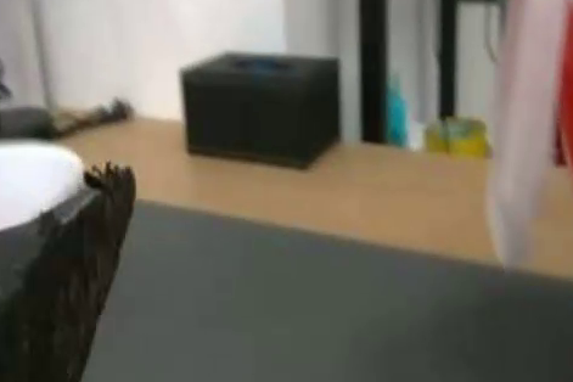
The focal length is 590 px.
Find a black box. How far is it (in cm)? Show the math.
Pixel: (258, 107)
Endpoints: (183, 106), (339, 114)
Apparent size = sqrt((339 - 183)^2 + (114 - 106)^2) = 156 px
Physical size ≈ 22.6 cm
Depth = focal length * physical size / apparent size = 590 * 22.6 / 156 = 85.5 cm
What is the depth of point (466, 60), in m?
1.918
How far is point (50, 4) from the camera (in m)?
1.098
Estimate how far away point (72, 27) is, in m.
1.088
